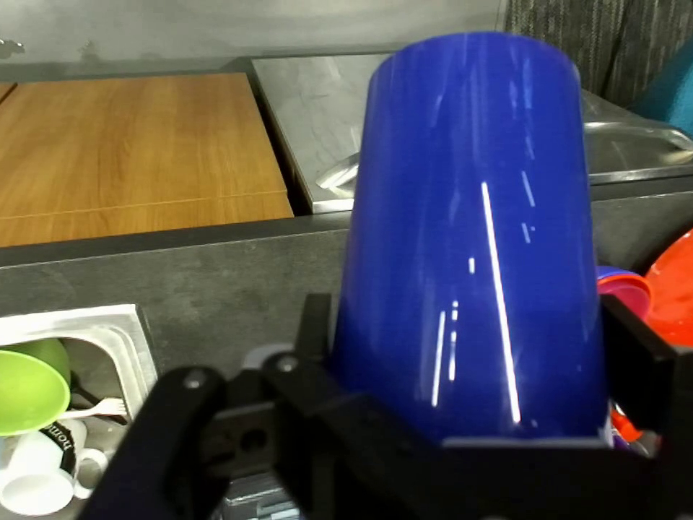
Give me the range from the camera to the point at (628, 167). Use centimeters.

That's 64.0 cm.

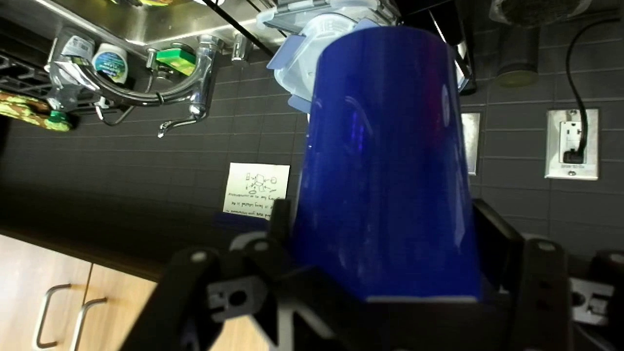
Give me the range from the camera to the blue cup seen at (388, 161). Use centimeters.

That's 12.4 cm.

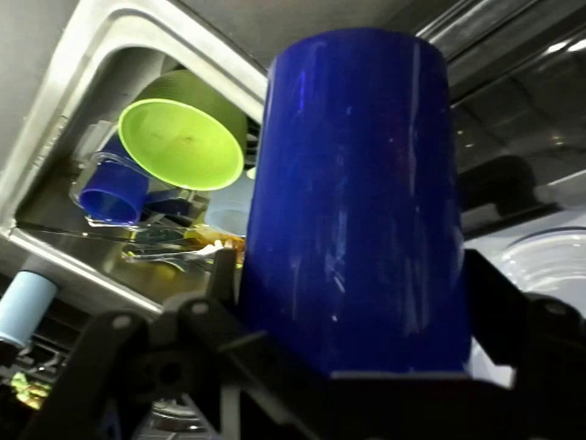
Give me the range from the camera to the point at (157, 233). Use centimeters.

That's 68.0 cm.

